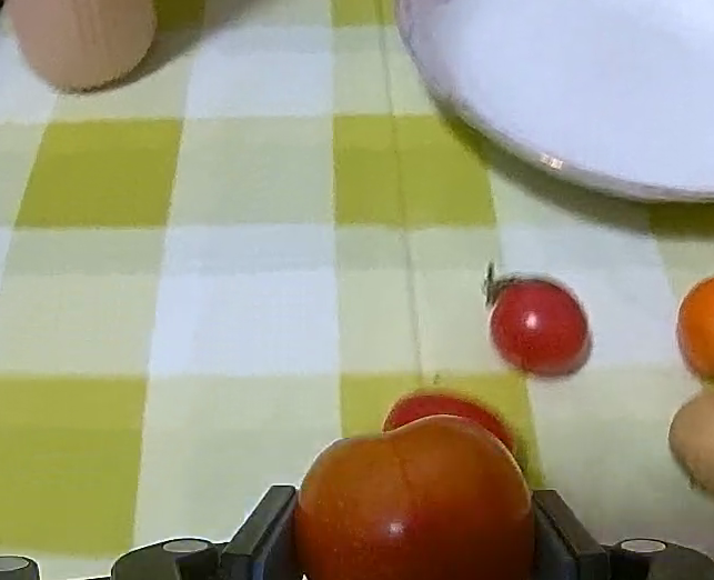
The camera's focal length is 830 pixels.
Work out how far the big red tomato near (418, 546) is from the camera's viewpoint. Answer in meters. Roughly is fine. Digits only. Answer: 0.12
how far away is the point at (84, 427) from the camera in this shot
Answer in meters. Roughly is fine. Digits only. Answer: 0.23
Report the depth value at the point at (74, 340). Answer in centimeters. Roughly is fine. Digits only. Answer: 25
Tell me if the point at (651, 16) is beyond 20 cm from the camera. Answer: Yes
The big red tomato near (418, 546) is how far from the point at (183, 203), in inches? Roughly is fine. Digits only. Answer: 7
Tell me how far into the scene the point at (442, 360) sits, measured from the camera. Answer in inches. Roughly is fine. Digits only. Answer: 10
